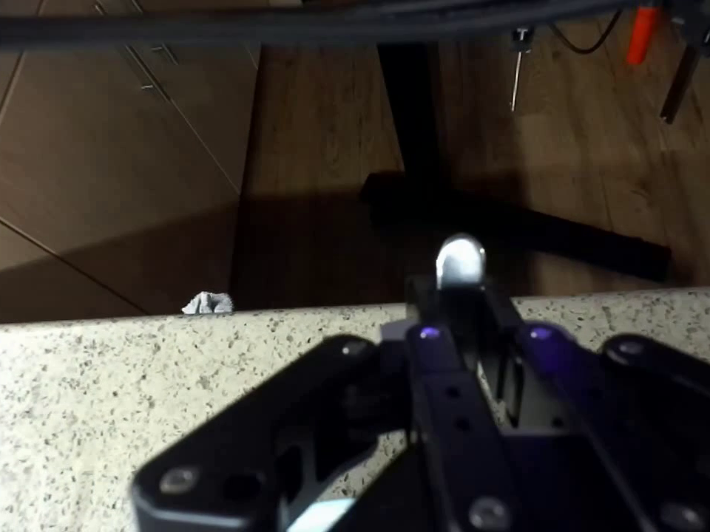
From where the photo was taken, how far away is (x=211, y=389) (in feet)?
1.028

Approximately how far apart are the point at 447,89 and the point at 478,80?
0.274 ft

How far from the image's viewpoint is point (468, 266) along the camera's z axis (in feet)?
0.527

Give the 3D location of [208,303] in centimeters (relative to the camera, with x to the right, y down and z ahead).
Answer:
(-11.3, 2.9, 42.1)

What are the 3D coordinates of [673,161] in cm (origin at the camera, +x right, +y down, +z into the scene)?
(72.0, -23.7, 122.2)

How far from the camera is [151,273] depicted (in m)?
0.913

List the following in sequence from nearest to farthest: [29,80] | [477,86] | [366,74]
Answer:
1. [29,80]
2. [477,86]
3. [366,74]

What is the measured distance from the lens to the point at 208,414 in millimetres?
307

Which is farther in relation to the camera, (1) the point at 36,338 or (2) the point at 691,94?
(2) the point at 691,94

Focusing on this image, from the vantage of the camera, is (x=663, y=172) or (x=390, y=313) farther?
(x=663, y=172)

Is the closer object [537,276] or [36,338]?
[36,338]

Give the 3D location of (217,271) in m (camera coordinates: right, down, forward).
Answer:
(-0.294, 0.012, 1.167)

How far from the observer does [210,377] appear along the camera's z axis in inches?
12.47

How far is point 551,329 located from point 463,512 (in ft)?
0.237

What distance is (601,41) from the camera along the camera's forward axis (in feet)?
4.548

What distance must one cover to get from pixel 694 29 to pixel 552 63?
98.1cm

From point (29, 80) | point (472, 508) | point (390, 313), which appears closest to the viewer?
point (472, 508)

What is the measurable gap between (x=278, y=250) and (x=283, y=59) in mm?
640

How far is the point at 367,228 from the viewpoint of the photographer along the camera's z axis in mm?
1305

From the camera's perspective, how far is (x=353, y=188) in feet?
4.471

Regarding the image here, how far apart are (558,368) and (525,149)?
1297 mm

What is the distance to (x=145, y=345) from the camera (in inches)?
13.14

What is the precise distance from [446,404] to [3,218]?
677 mm
